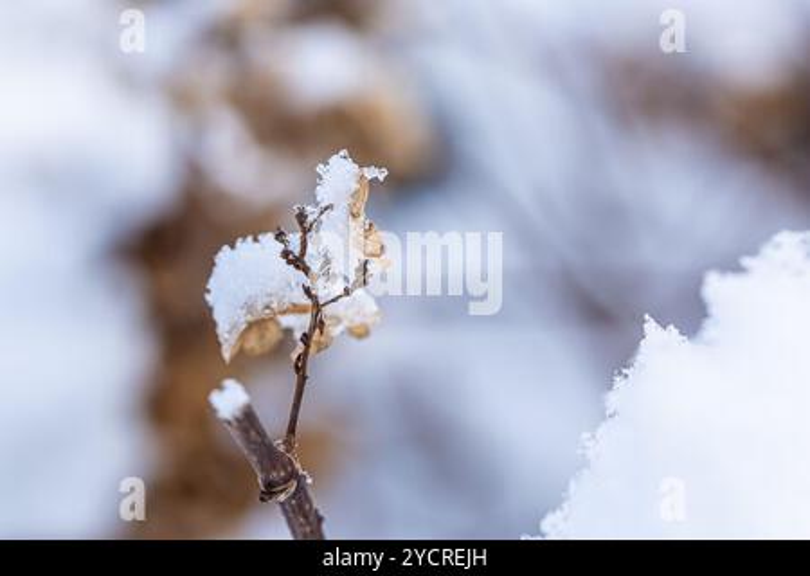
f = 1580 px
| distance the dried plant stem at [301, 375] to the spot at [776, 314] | 3.5 inches |
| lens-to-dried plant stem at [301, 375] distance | 10.7 inches |
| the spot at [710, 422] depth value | 10.9 inches |
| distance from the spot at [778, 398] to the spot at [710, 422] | 0.5 inches |
